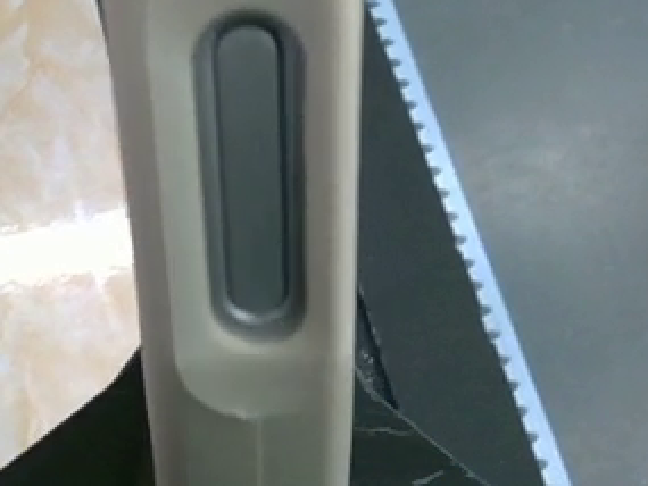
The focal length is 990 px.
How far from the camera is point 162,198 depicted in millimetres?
61

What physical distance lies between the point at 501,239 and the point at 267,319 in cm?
38.6

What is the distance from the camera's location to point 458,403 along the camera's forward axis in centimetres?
40.5

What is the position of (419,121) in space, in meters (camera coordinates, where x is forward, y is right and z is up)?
(0.449, 0.042, 0.055)

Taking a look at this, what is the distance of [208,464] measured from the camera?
0.232 ft

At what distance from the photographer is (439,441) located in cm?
39.6

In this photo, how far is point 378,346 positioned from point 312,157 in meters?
0.34

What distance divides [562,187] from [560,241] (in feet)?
0.10

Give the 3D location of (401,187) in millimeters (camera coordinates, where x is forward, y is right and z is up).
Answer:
(432, 32, 25)

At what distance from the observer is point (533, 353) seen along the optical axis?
429mm

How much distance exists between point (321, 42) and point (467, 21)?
443 millimetres

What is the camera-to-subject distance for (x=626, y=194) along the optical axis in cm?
48.1

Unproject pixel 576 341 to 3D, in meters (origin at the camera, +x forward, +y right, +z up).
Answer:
(0.439, 0.108, -0.043)

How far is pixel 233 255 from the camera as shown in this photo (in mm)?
64

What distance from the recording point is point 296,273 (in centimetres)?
6.5

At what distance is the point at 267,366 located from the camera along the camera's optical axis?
0.07 m

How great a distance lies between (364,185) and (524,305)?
0.09 metres
